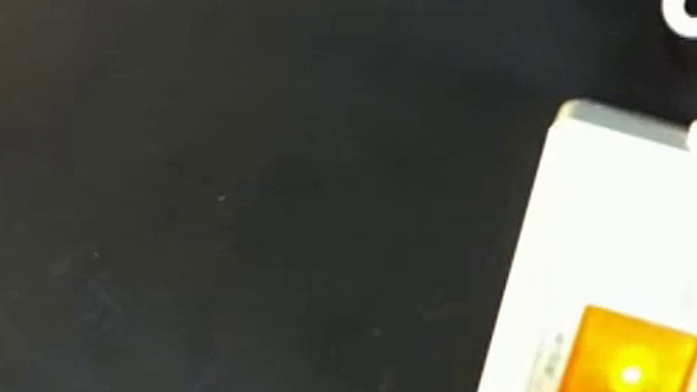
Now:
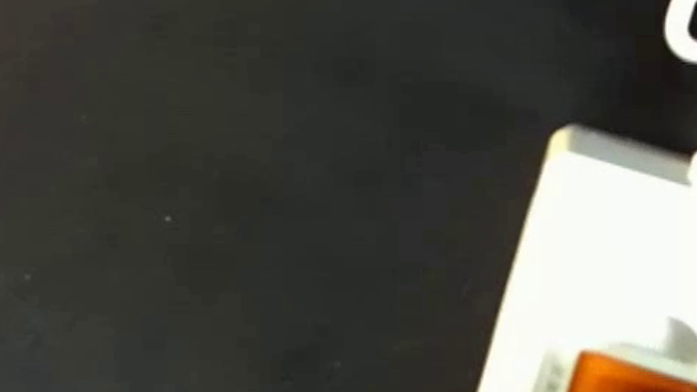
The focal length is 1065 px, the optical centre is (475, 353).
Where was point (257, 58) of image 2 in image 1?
[300, 50]
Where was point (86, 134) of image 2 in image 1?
[147, 123]
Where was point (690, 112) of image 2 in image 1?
[689, 85]
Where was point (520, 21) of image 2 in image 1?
[539, 8]
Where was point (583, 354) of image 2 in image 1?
[587, 310]
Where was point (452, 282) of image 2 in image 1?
[480, 253]
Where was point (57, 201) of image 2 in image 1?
[121, 184]
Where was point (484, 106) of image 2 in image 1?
[507, 89]
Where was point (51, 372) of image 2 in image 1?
[117, 343]
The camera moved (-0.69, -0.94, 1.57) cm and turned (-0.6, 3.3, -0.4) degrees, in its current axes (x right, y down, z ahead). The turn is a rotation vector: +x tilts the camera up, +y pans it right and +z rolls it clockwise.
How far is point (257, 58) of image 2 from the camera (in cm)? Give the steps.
Match in image 1: (300, 50)
Lens distortion: small
With the camera's turn undone = (300, 50) rotated by (0.6, -3.3, 0.4) degrees = (238, 33)
Parallax in y = 33 - 58 = -25 px
Pixels from centre = 33 - 353 = -320 px
Depth = (focal length * move down - pixels from centre * move ahead) / parallax = (1065 * (-0.94) - (-320) * 1.57) / (-25) = (-1001.1 - (-502.4)) / (-25) = -498.7 / (-25) = 19.9 cm
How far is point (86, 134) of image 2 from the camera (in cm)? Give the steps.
Match in image 1: (147, 123)
Lens distortion: small
With the camera's turn undone = (147, 123) rotated by (0.6, -3.3, 0.4) degrees = (79, 104)
Parallax in y = 104 - 134 = -30 px
Pixels from centre = 104 - 353 = -249 px
Depth = (focal length * move down - pixels from centre * move ahead) / parallax = (1065 * (-0.94) - (-249) * 1.57) / (-30) = (-1001.1 - (-390.93)) / (-30) = -610.17 / (-30) = 20.3 cm
